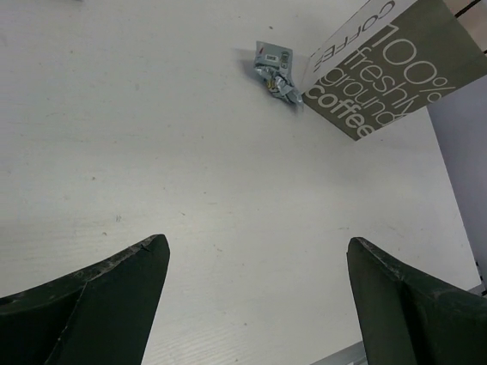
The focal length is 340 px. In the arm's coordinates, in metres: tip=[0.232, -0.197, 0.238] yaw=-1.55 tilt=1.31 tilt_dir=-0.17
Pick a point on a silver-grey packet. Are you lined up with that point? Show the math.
Silver-grey packet: pixel (273, 58)
Spot straight below the gripper: (132, 291)
Offset right in the image ~ 0.137 m
Offset up in the image ~ 0.327 m
Image right, in the arm's axes = (cos(yaw), sin(yaw)) = (cos(-1.55), sin(-1.55)) = (0.021, -1.000)
Image up, in the arm's axes = (-sin(yaw), cos(yaw)) = (1.000, 0.021)
Move = offset right * image right + offset up * image up = 0.137 * (0.021, -1.000) + 0.327 * (1.000, 0.021) = (0.330, -0.130) m
Goal = tip + move = (0.232, -0.197) + (0.330, -0.130) = (0.562, -0.327) m
Distance to move = sqrt(0.330**2 + (-0.130)**2) = 0.355 m
Lined up (within 0.02 m)? 0.355 >= 0.02, so no
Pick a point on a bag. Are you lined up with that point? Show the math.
Bag: pixel (404, 52)
Spot straight below the gripper: (132, 291)
Offset right in the image ~ 0.230 m
Offset up in the image ~ 0.276 m
Image right, in the arm's axes = (cos(yaw), sin(yaw)) = (cos(-1.55), sin(-1.55)) = (0.021, -1.000)
Image up, in the arm's axes = (-sin(yaw), cos(yaw)) = (1.000, 0.021)
Move = offset right * image right + offset up * image up = 0.230 * (0.021, -1.000) + 0.276 * (1.000, 0.021) = (0.281, -0.224) m
Goal = tip + move = (0.232, -0.197) + (0.281, -0.224) = (0.513, -0.421) m
Distance to move = sqrt(0.281**2 + (-0.224)**2) = 0.359 m
Lined up (within 0.02 m)? 0.359 >= 0.02, so no
